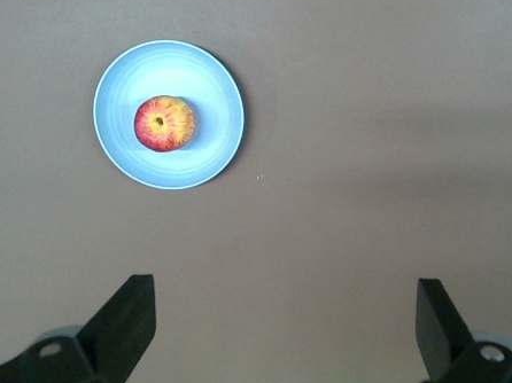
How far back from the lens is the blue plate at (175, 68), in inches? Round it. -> Approximately 23 in
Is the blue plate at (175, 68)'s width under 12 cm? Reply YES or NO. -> NO
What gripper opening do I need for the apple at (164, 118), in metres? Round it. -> Approximately 0.07 m
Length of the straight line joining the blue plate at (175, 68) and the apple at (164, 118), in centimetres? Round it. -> Approximately 8 cm
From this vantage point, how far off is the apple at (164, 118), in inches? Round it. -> Approximately 22 in
